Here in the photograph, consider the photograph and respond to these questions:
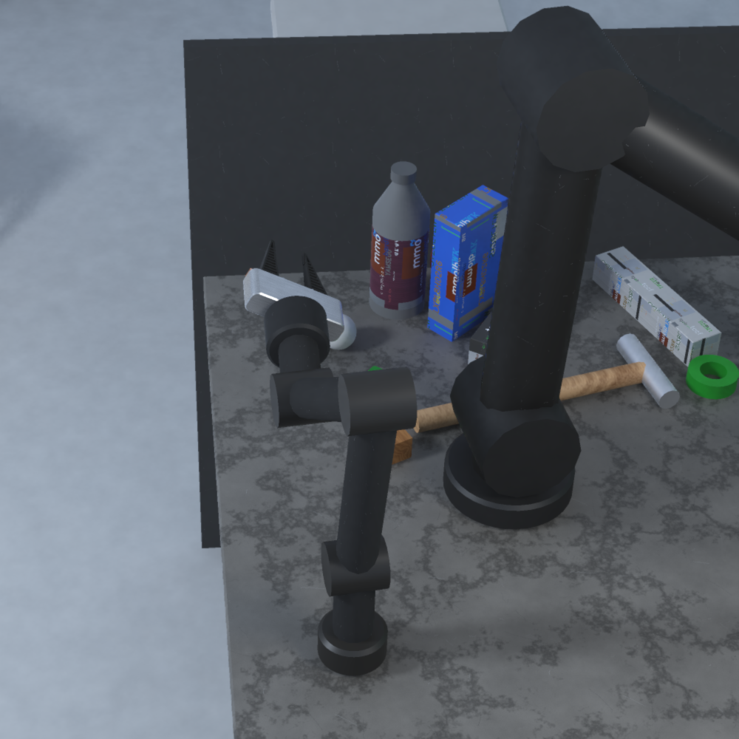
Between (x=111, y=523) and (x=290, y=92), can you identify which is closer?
(x=290, y=92)

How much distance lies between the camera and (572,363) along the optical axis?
2.166 m

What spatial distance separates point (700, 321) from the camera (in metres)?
2.174

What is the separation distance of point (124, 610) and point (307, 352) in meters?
1.211

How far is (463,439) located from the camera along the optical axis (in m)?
2.003

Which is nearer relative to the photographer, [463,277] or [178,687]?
[463,277]

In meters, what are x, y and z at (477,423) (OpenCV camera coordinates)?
(0.112, 0.056, 1.901)

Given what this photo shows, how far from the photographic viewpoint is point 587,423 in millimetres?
2085

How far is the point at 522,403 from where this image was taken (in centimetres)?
186.9

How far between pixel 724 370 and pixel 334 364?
45.7 cm

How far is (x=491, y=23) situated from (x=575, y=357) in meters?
1.406

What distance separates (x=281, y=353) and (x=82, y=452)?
56.48 inches

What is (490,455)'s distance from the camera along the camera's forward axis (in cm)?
187.8

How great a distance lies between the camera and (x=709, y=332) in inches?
84.96

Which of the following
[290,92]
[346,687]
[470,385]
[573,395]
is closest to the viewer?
[346,687]

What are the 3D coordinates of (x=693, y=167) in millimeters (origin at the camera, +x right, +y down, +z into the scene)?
(297, -185, 1677)

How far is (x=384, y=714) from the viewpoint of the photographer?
1747mm
